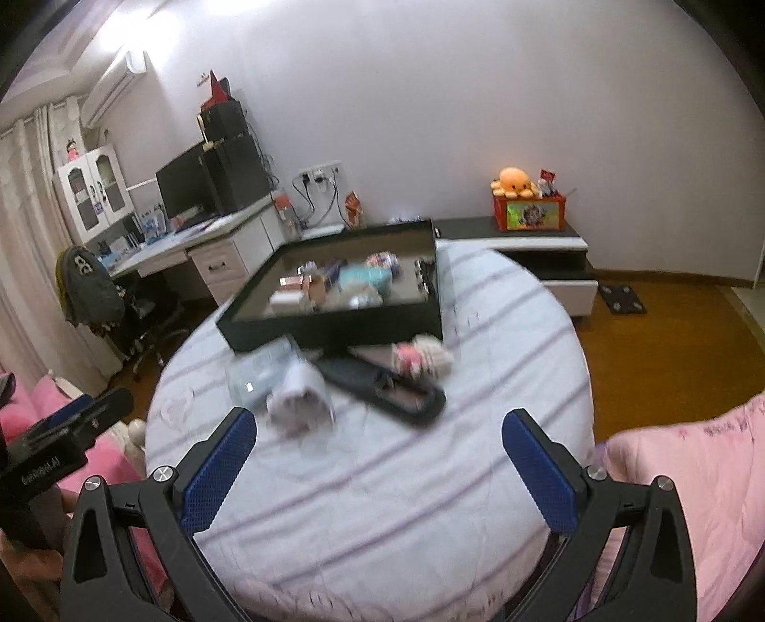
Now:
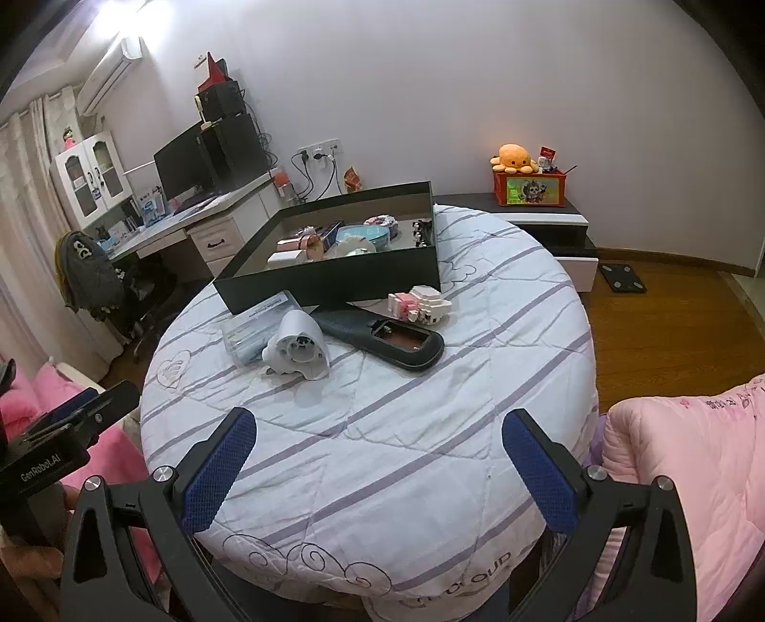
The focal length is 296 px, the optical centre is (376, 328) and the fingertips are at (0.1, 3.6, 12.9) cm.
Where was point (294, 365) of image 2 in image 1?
[298, 416]
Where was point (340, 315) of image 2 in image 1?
[343, 365]
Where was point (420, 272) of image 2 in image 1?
[422, 322]
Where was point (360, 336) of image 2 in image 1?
[363, 387]
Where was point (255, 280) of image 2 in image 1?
[258, 325]
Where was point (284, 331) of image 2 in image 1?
[289, 385]
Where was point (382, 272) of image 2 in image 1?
[385, 319]
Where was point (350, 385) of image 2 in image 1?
[354, 440]
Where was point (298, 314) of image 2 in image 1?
[302, 368]
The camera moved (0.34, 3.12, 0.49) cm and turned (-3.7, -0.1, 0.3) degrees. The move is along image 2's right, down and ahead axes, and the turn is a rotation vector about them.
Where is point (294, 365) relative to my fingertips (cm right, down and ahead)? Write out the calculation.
Same point in image 1: (298, 416)
Lens distortion: too large to triangulate
Estimated depth: about 25.3 cm
Right of the camera: about -7.3 cm
Down from the camera: about 3.3 cm
From the fingertips = (right, down, depth) - fingertips = (-7.3, 3.3, 25.3) - (0.1, 3.6, 12.9) = (-7.4, -0.3, 12.4) cm
If I closed now, would that point be between the fingertips? no
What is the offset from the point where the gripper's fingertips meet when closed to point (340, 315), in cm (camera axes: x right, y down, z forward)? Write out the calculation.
Same point in image 1: (343, 365)
Lens distortion: small
Corrected for the turn = (343, 365) rotated by (3.7, 0.1, -0.3) degrees = (344, 346)
Shift in y = 346 - 315 = 31 px
Pixels from centre = 346 - 328 = 18 px
Depth = (focal length * move down - pixels from centre * move ahead) / shift = (296 * 3.12 - 18 * 0.49) / 31 = (923.52 - 8.82) / 31 = 914.7 / 31 = 29.5 cm
Right of the camera = (x - centre x) * depth / focal length = (340 - 376) * 29.5 / 296 = -3.6 cm
Down from the camera = (y - centre y) * depth / focal length = (315 - 328) * 29.5 / 296 = -1.3 cm
From the fingertips = (right, down, depth) - fingertips = (-3.6, -1.3, 29.5) - (0.1, 3.6, 12.9) = (-3.7, -4.9, 16.6) cm
If I closed now, would that point be between the fingertips? no
